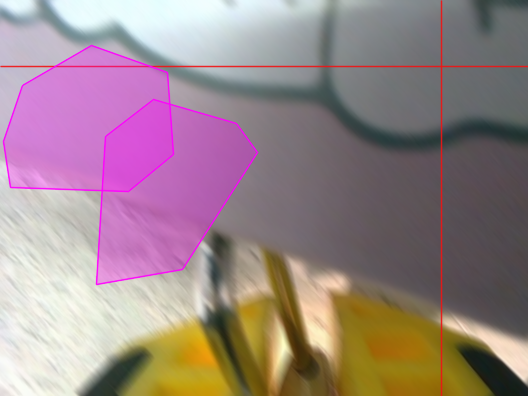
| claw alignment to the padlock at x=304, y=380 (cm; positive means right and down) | (+0.1, +0.8) |
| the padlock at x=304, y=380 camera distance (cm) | 8.4 |
